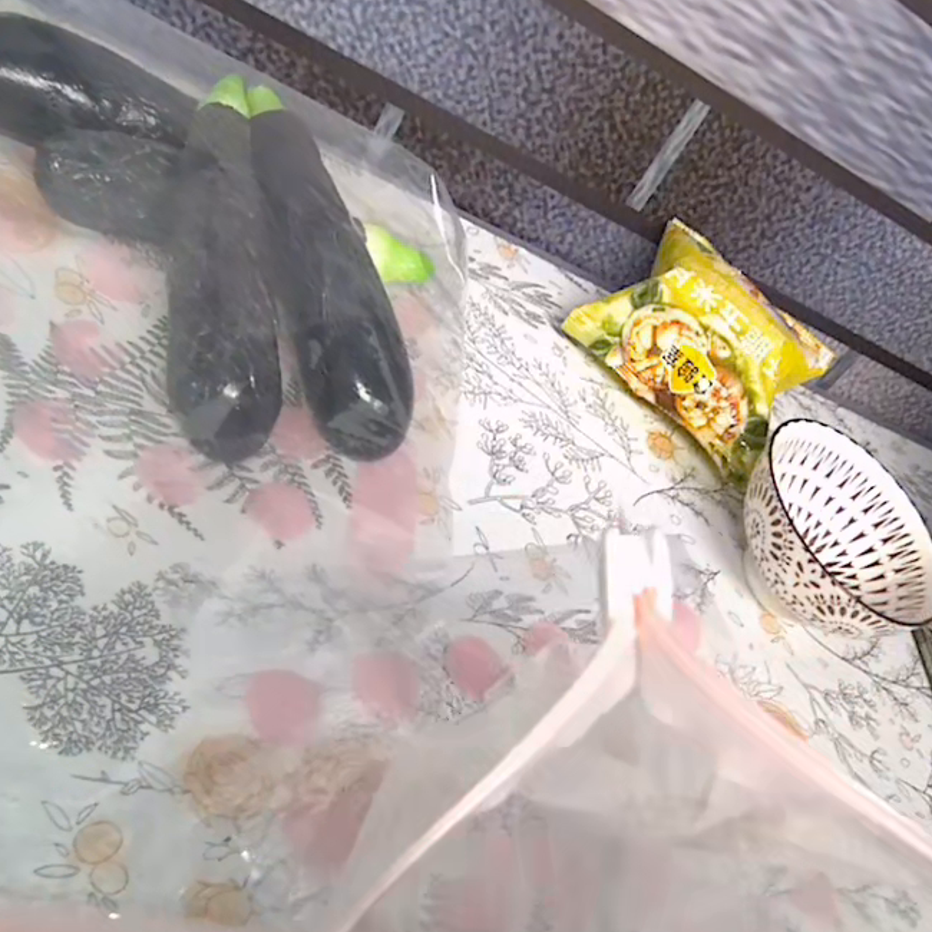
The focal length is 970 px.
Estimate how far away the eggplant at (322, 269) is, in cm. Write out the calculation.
True size ≈ 15.5 cm
Opposite edges: (264, 89), (383, 456)
Size in pixels = √((383 − 264)² + (456 − 89)²) = 386 px
Depth = focal length × true size ÷ size in pixels = 970 × 15.5 ÷ 386 = 39.0 cm
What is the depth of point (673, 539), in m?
0.487
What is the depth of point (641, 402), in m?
0.536
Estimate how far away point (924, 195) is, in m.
0.598
